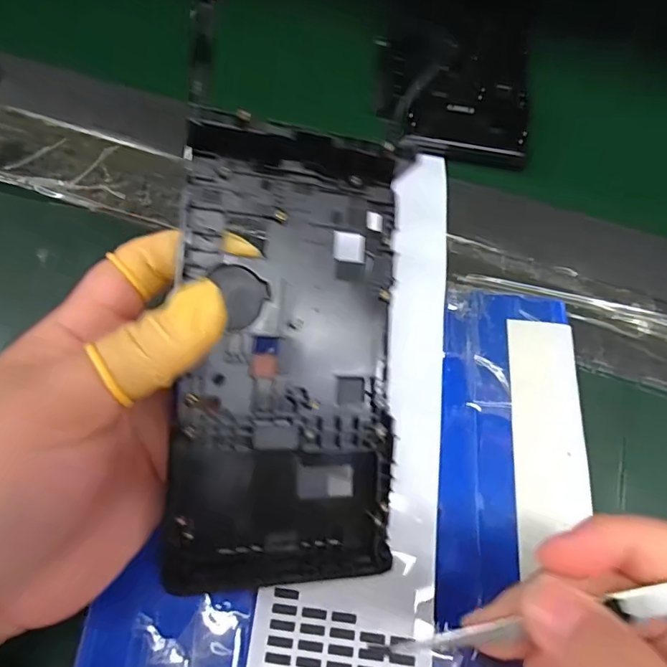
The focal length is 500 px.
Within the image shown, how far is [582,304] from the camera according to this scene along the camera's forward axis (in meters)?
0.249

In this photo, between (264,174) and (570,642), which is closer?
(570,642)

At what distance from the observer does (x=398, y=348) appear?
21.9 cm

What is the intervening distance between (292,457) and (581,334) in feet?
0.525

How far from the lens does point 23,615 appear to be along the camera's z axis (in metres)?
0.135

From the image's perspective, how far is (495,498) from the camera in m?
0.204

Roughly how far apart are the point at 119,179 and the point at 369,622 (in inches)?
9.60

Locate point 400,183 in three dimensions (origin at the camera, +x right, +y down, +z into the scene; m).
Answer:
(0.035, -0.079, 0.264)

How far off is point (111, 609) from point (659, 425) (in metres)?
0.239

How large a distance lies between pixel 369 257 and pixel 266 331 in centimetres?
4.8

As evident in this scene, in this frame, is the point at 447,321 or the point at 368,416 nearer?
the point at 368,416

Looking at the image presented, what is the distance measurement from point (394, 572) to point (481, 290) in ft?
0.434

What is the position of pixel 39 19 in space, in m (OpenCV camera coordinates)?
(-0.427, -0.456, 0.728)

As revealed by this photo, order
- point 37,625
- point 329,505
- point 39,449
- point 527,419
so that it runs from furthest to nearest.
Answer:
point 527,419
point 329,505
point 37,625
point 39,449

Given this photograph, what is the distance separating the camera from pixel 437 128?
11.64 inches

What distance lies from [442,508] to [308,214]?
125 millimetres

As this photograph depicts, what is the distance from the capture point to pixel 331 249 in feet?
0.585

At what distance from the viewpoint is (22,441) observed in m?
0.114

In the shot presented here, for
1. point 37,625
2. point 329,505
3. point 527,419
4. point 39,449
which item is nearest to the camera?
point 39,449

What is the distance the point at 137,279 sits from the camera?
0.162 metres

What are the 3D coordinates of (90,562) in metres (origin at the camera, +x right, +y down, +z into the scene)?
(-0.071, 0.067, 0.146)

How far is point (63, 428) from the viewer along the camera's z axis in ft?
0.391
